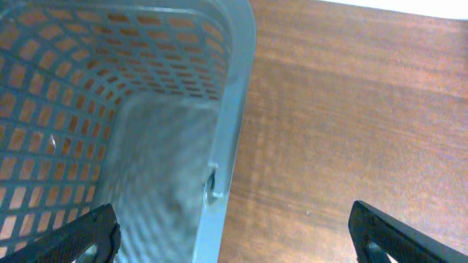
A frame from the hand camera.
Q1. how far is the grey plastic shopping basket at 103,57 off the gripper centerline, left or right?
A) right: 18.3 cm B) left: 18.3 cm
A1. B

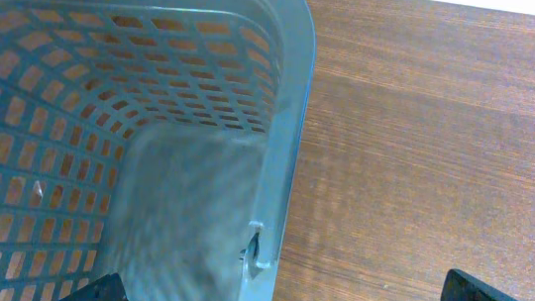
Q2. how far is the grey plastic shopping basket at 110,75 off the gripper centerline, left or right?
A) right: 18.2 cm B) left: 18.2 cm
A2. B

